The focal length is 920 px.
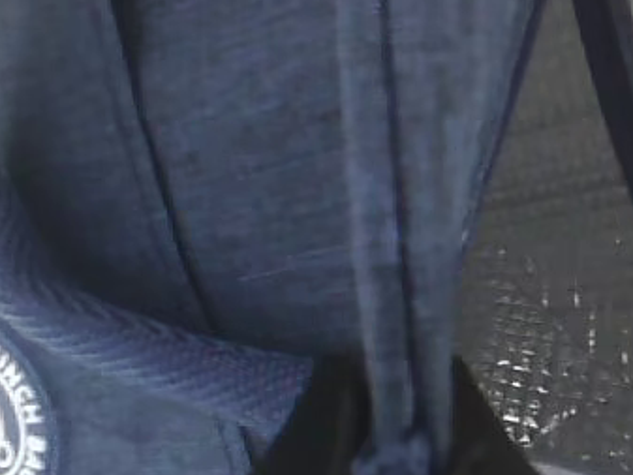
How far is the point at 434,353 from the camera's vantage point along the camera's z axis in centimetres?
9.9

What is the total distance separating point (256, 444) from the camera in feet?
0.48

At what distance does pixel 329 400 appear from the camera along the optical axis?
104 millimetres

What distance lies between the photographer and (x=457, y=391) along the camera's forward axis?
0.10 m

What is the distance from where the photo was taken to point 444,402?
10.1cm

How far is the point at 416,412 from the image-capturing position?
100 mm

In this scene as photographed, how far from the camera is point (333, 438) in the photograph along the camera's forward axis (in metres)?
0.10
